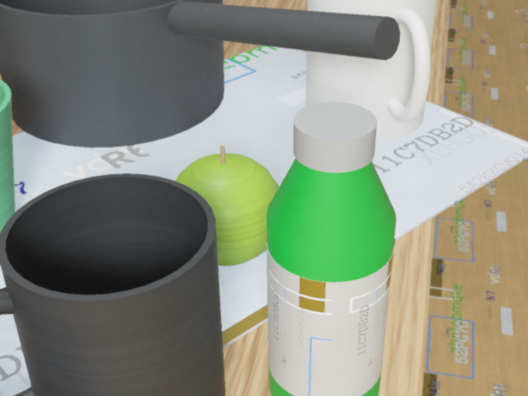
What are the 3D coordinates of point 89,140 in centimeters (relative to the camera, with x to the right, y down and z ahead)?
(-12.0, -3.9, 53.0)

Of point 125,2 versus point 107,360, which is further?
point 125,2

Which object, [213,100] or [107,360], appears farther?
[213,100]

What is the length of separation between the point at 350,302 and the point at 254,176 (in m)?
0.122

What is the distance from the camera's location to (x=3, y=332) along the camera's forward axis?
381 millimetres

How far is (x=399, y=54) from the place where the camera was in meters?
0.503

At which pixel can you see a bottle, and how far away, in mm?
(329, 258), 282 mm

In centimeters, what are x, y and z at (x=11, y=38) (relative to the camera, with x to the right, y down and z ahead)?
(-16.5, -10.5, 50.6)

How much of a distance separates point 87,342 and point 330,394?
0.108 m

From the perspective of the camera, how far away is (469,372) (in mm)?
1608

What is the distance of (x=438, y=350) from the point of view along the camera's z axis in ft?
5.457

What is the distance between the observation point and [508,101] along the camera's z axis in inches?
104.24

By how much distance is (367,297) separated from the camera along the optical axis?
0.296 meters

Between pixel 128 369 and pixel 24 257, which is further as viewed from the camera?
pixel 24 257

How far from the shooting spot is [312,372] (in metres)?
0.315

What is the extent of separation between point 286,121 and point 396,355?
0.239m

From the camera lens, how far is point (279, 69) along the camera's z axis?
0.639 meters

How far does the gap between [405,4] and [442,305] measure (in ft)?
4.552
